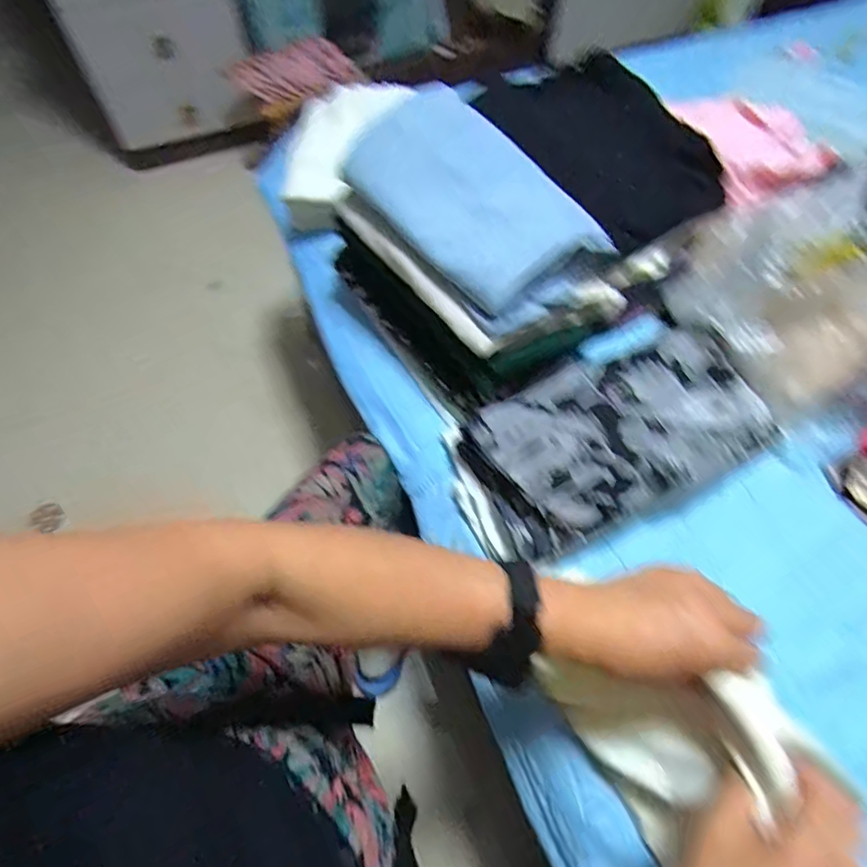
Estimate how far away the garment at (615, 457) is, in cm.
58.2
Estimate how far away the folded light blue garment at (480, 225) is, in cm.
55.7
